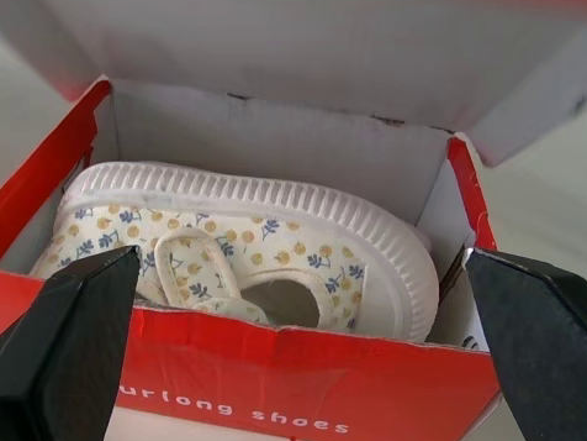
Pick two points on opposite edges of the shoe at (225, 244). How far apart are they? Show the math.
True size ~ 16.1 cm
Opposite edges: (55, 222), (434, 273)
Apparent size = sqrt((434 - 55)**2 + (273 - 222)**2) = 382 px
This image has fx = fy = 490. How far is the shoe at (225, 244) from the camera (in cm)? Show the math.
Distance from the camera = focal length * true size / apparent size = 490 * 16.1 / 382 = 20.7 cm
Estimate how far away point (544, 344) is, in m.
0.075
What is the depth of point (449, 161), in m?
0.235
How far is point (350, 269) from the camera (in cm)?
18.8
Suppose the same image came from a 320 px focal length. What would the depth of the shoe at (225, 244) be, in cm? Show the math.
Distance from the camera = focal length * true size / apparent size = 320 * 16.1 / 382 = 13.5 cm
